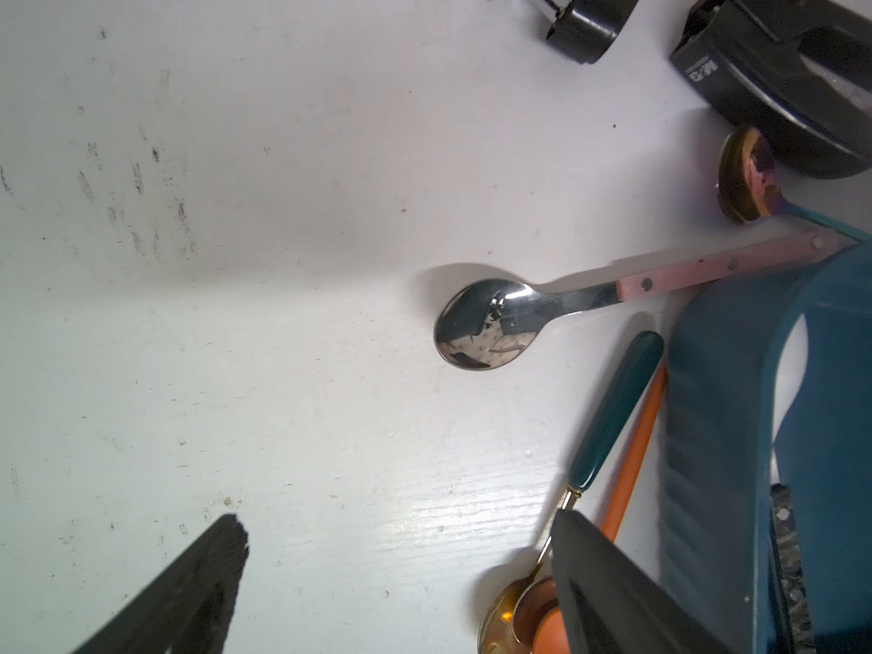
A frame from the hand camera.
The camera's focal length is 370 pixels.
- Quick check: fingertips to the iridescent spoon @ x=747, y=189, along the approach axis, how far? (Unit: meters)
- 0.120m
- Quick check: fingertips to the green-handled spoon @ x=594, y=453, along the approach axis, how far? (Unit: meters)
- 0.077m
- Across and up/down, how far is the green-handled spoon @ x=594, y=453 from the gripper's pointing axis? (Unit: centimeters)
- Right by 9.8cm, down by 5.2cm
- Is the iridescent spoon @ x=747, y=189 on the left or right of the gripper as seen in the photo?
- Right
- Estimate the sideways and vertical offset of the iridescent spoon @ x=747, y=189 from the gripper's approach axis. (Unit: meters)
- Right by 0.164m, up by 0.063m
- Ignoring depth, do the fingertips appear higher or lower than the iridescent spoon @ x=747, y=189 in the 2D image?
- Lower
